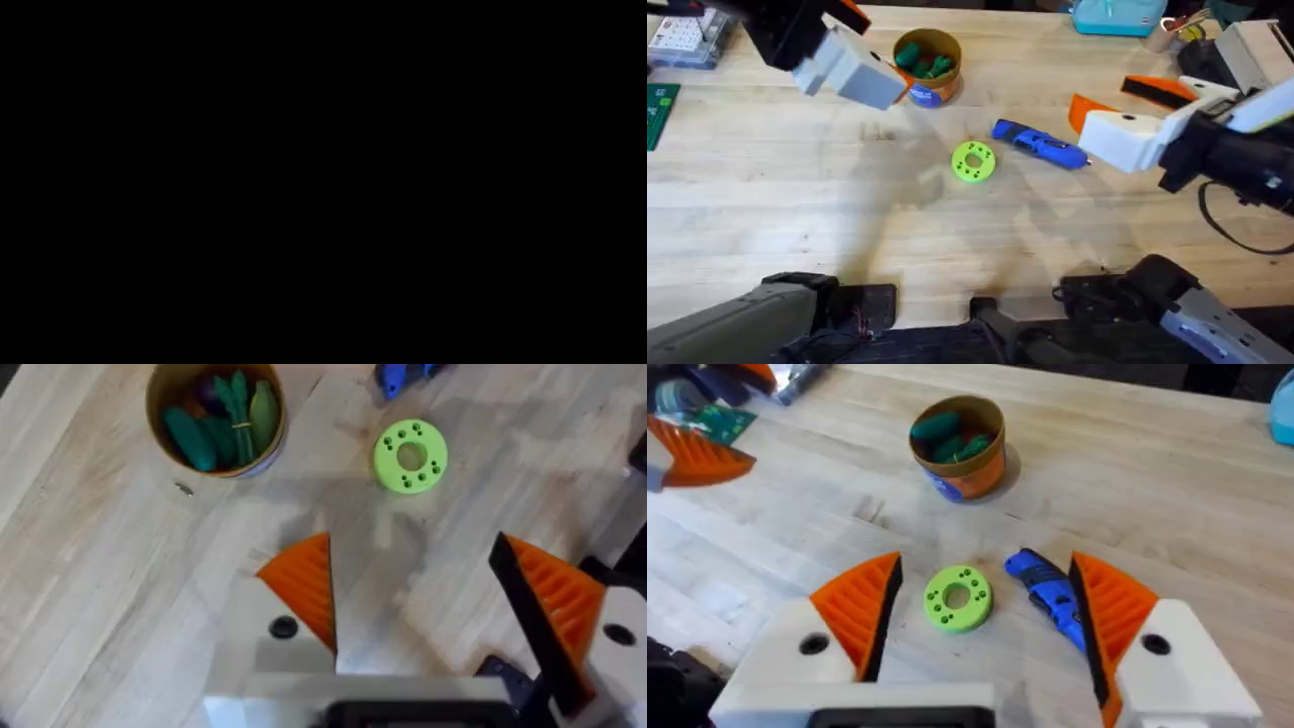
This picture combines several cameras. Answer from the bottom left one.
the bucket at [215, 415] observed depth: 43.2cm
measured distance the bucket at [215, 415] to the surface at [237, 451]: 5.4cm
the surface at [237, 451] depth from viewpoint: 42.3cm
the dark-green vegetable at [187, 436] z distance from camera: 38.9cm
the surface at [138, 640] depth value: 47.8cm
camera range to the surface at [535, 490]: 47.0cm
